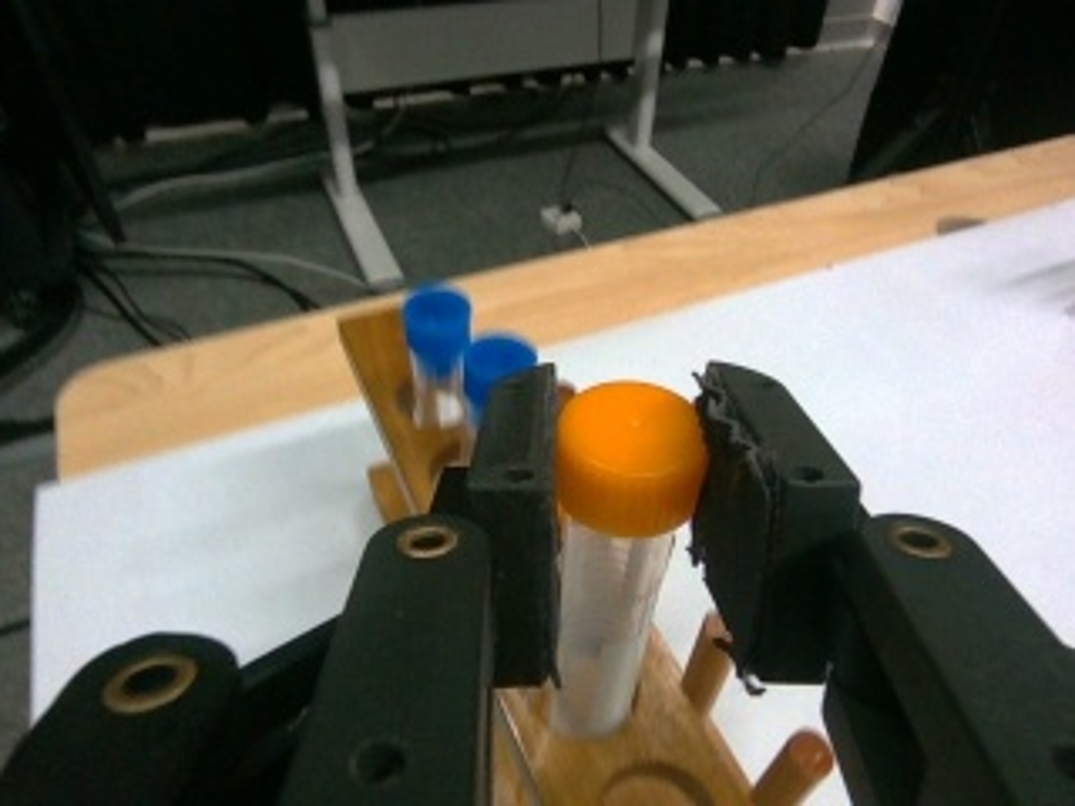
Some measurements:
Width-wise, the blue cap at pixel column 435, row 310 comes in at 14 millimetres.
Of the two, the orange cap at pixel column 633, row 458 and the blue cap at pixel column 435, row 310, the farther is the blue cap.
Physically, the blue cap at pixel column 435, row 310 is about 21 millimetres in length.
